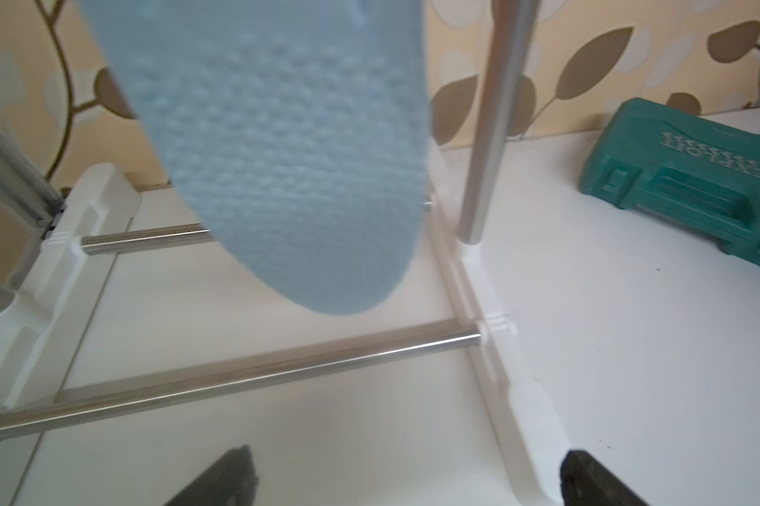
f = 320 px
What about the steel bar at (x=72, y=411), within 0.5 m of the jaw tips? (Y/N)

Y.

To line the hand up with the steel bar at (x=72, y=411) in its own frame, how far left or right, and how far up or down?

Left by 0.243 m, down by 0.092 m.

